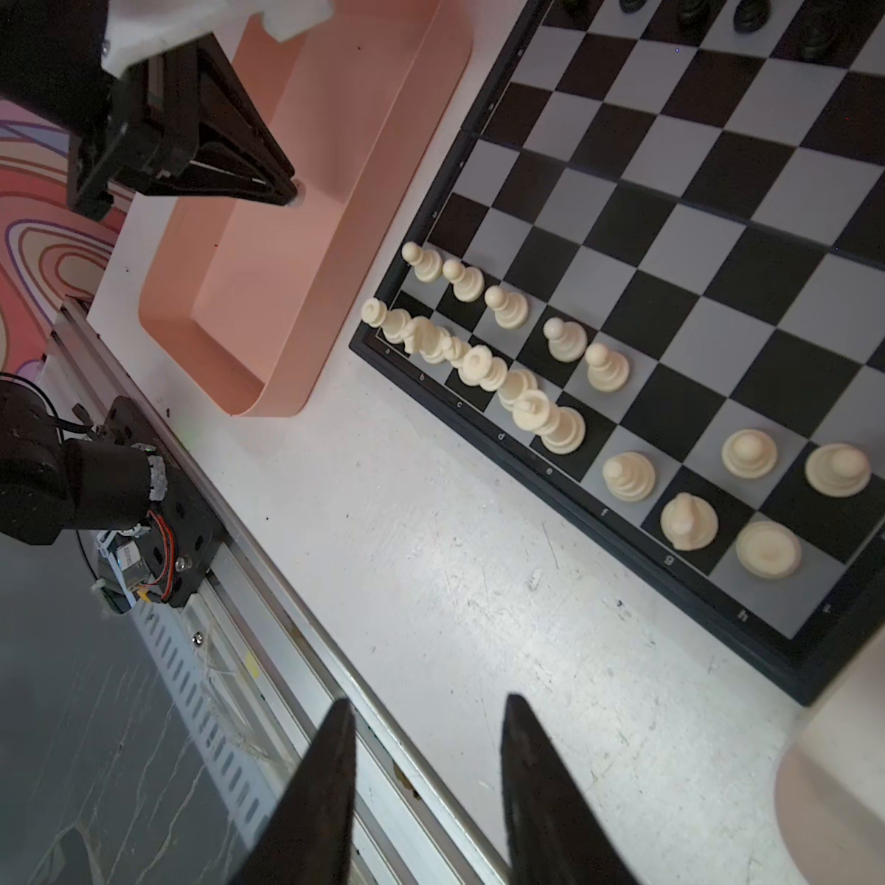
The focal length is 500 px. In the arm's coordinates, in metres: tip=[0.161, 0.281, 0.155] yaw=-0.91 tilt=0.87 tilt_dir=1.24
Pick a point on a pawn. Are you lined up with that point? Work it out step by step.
Pawn: pixel (838, 465)
Where the gripper would land if lowered vertically: (601, 631)
Error right in the picture ≈ 0.083 m
Error up in the picture ≈ 0.053 m
Picture right, in the arm's axes = (cos(yaw), sin(yaw)) = (cos(-0.91), sin(-0.91)) = (0.614, -0.790)
Picture up, in the arm's axes = (-sin(yaw), cos(yaw)) = (0.790, 0.614)
Move = error right · picture right + error up · picture up = 0.083 · (0.614, -0.790) + 0.053 · (0.790, 0.614) = (0.093, -0.033) m
New position = tip + move = (0.161, 0.281) + (0.093, -0.033) = (0.254, 0.248) m
Distance to move = √(0.093² + (-0.033)²) = 0.099 m
Lined up (within 0.02 m)? 0.099 ≥ 0.02, so no
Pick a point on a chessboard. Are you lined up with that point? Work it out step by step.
Chessboard: pixel (843, 226)
Where the gripper would land if lowered vertically: (601, 631)
Error right in the picture ≈ 0.098 m
Error up in the picture ≈ 0.131 m
Picture right, in the arm's axes = (cos(yaw), sin(yaw)) = (cos(-0.91), sin(-0.91)) = (0.614, -0.790)
Picture up, in the arm's axes = (-sin(yaw), cos(yaw)) = (0.790, 0.614)
Move = error right · picture right + error up · picture up = 0.098 · (0.614, -0.790) + 0.131 · (0.790, 0.614) = (0.164, 0.003) m
New position = tip + move = (0.161, 0.281) + (0.164, 0.003) = (0.325, 0.284) m
Distance to move = √(0.164² + 0.003²) = 0.164 m
Lined up (within 0.02 m)? 0.164 ≥ 0.02, so no
